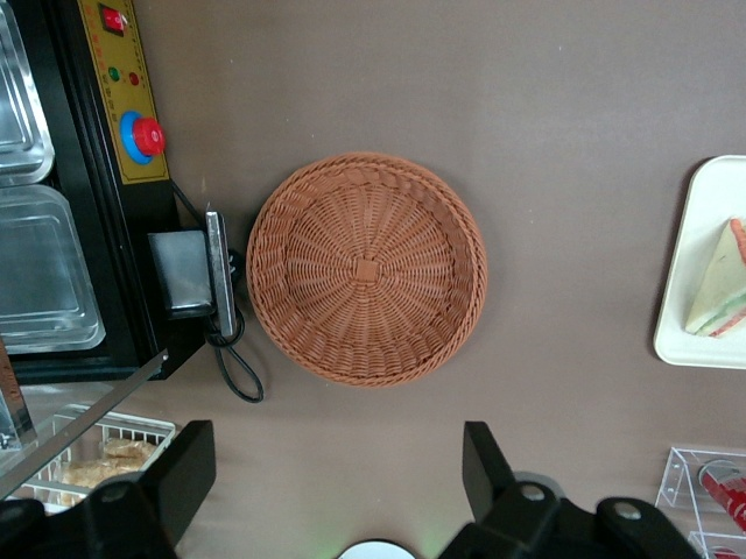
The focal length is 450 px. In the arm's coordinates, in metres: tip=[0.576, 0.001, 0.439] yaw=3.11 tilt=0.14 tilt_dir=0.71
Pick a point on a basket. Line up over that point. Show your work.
Basket: at (365, 268)
Spot straight below the gripper: (398, 242)
Error right in the picture ≈ -0.042 m
Error up in the picture ≈ -0.034 m
Picture right, in the arm's axes = (cos(yaw), sin(yaw)) = (cos(3.11), sin(3.11)) = (-1.000, 0.032)
Picture up, in the arm's axes = (-sin(yaw), cos(yaw)) = (-0.032, -1.000)
Move = error right × picture right + error up × picture up = -0.042 × (-1.000, 0.032) + (-0.034) × (-0.032, -1.000) = (0.043, 0.033) m
Target = tip + move = (0.576, 0.001) + (0.043, 0.033) = (0.619, 0.034) m
Distance to move = √(0.043² + 0.033²) = 0.054 m
Lined up to begin with (within 0.02 m)? 0.054 ≥ 0.02, so no
